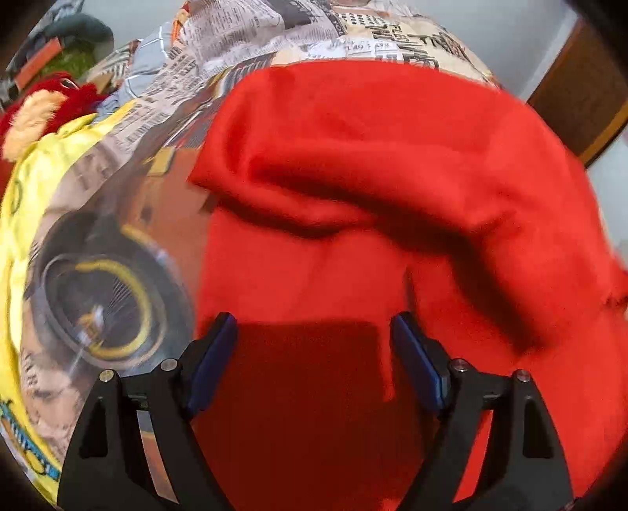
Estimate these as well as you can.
Q1. Calculate the distance from pixel x=165, y=121 to pixel x=252, y=238. In inches, please.
A1. 8.0 in

Q2. Could you estimate how far pixel x=189, y=383 is from the camera (inches)?
A2. 2.4 in

Q3. Out of pixel x=165, y=121 and pixel x=252, y=238, which one is the farther away?
A3. Pixel x=165, y=121

Q4. What distance separates pixel x=258, y=307 from the camera (inches)?
A4. 4.2 in

Q5. Does pixel x=192, y=408 appear closer to the camera than pixel x=193, y=249 in this picture? Answer yes or no.
A5. Yes

Q6. What's the camera's distance to pixel x=331, y=270 (inches)?
A6. 4.4 in

Q7. Measure the straight-line distance from pixel x=189, y=383 to pixel x=331, y=270. In inches, please.
A7. 3.0 in

